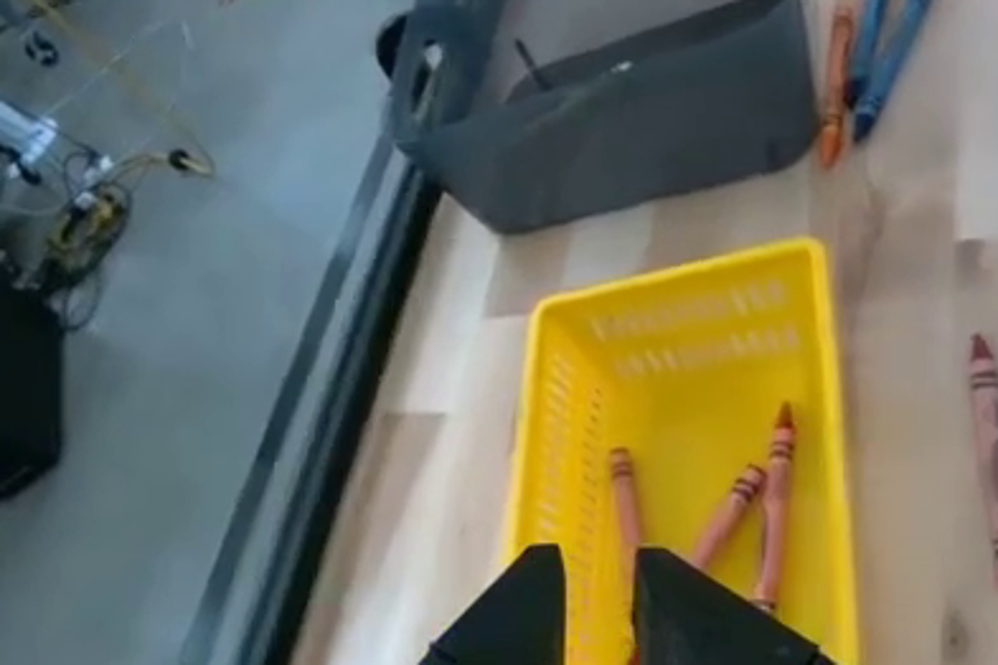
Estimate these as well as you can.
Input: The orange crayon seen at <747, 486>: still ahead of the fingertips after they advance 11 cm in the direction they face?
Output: Yes
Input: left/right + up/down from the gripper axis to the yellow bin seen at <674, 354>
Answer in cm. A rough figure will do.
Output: 5 cm right / 3 cm down
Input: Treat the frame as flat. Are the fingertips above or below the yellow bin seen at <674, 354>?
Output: Below
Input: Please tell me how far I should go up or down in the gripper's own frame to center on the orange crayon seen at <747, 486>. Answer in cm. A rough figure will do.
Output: 6 cm down
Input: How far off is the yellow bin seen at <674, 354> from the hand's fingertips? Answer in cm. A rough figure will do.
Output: About 24 cm
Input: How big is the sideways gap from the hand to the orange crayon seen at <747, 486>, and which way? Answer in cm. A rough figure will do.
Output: 7 cm right
